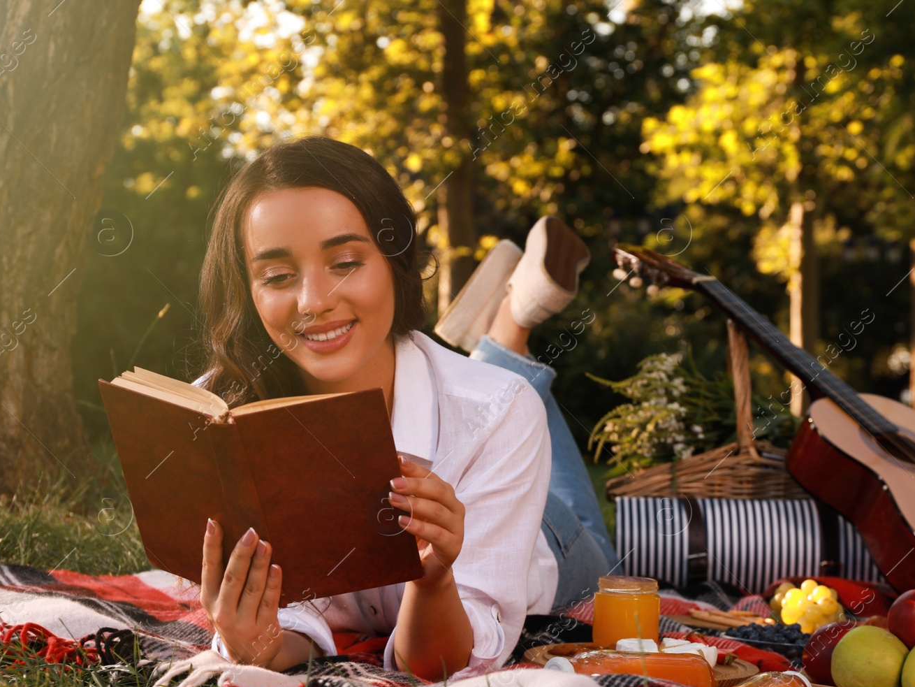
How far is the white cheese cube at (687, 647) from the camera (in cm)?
218.5
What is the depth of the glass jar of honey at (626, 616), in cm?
250.8
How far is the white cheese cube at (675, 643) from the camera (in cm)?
226.8
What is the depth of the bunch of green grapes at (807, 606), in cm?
316.8
